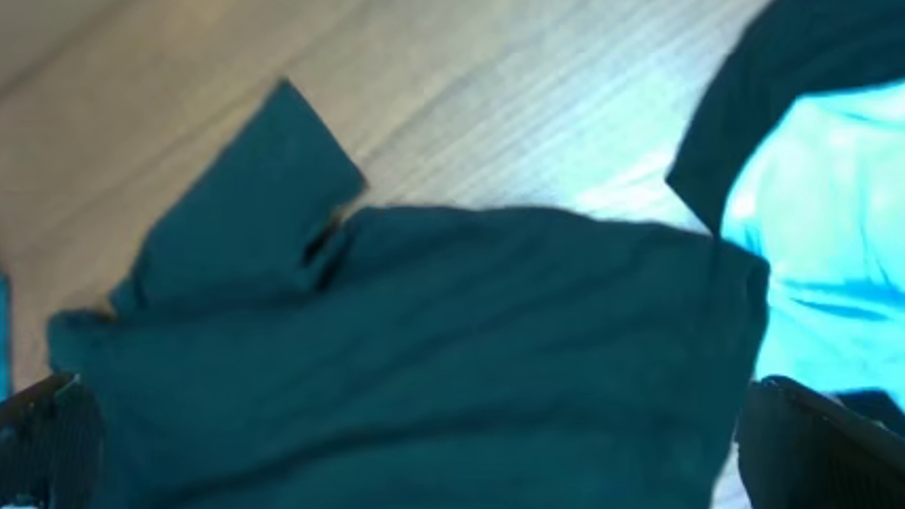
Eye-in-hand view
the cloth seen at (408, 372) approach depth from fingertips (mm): 319
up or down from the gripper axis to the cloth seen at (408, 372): down
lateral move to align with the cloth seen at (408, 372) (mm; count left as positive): +9
